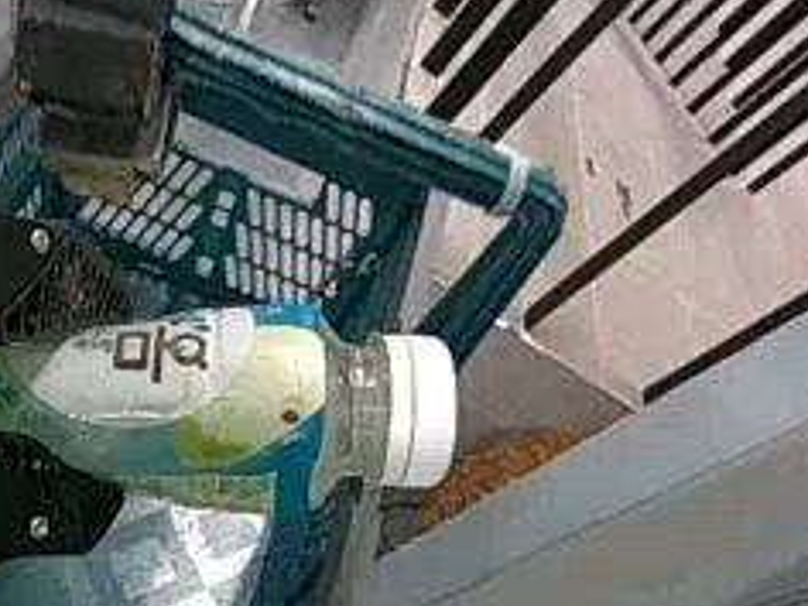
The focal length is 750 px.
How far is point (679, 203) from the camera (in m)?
1.10
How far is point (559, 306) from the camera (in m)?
1.22
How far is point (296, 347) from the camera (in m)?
0.15
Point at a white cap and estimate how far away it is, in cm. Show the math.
Location: (409, 460)
Endpoints: (392, 410), (453, 410)
Size in pixels = 453 - 392 = 61 px
Real size ≈ 1.4 cm
Distance = focal length · real size / size in pixels = 750 · 1.4 / 61 = 17.2 cm
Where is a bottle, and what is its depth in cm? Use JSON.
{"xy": [217, 409], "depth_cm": 15.0}
